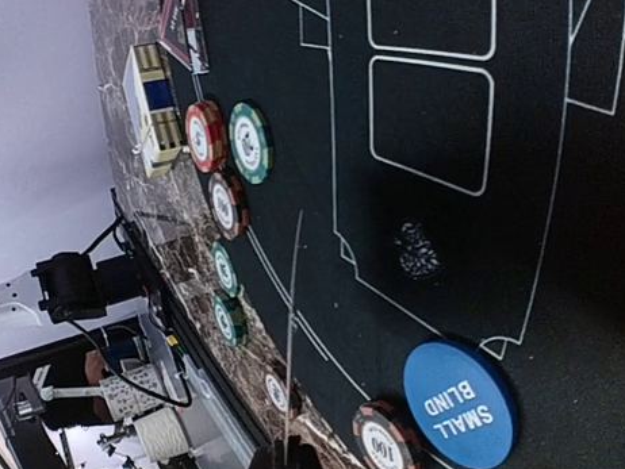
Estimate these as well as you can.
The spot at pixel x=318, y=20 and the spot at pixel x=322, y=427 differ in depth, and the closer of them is the spot at pixel x=318, y=20.
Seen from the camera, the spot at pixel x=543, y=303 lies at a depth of 4.2 inches.
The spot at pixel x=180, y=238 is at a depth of 16.0 inches.
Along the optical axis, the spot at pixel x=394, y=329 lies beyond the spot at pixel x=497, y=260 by 1.9 inches.
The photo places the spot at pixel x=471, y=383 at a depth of 5.2 inches.
